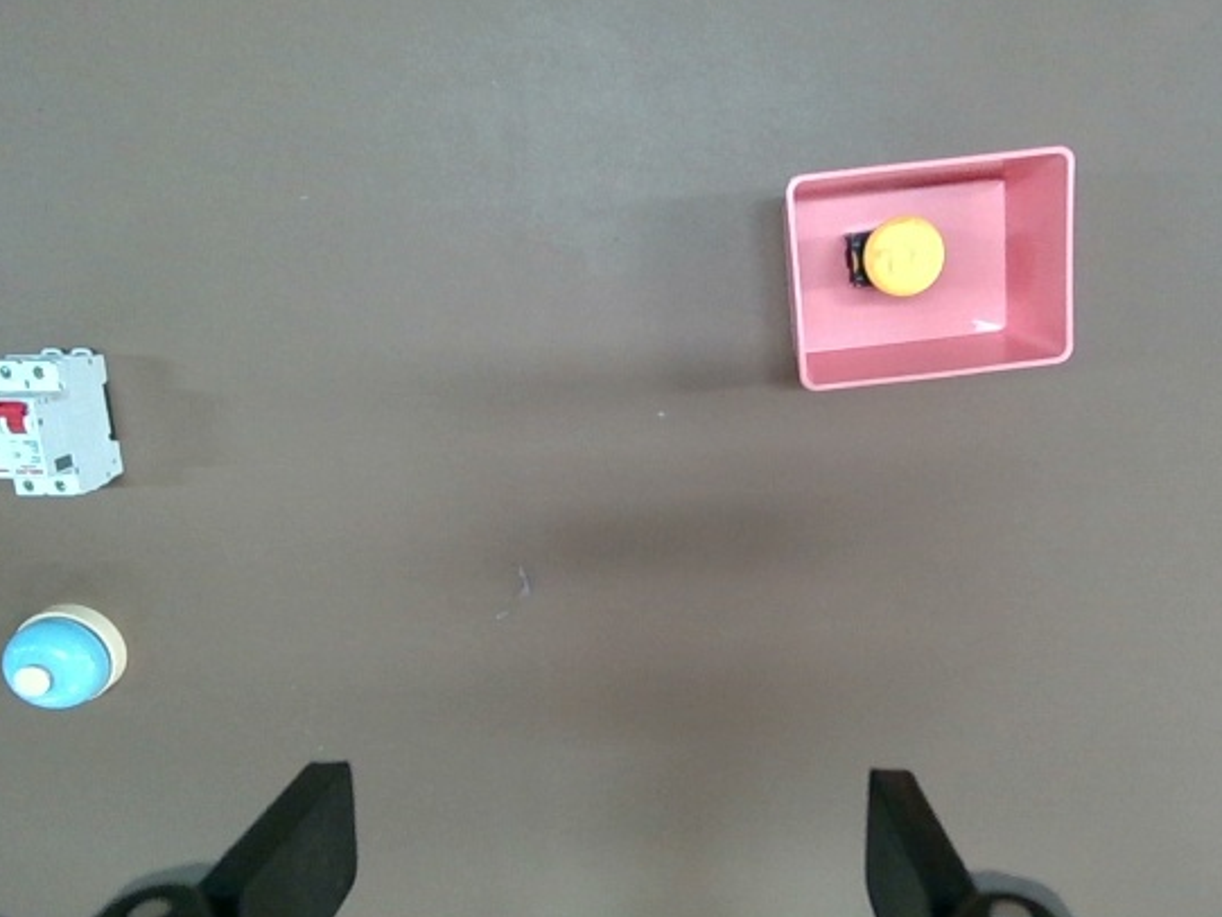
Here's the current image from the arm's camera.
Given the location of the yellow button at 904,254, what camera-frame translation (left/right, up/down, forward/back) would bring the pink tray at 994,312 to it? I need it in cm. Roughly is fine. 8 left / 1 up / 9 back
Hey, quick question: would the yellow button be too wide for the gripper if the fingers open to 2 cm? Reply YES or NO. YES
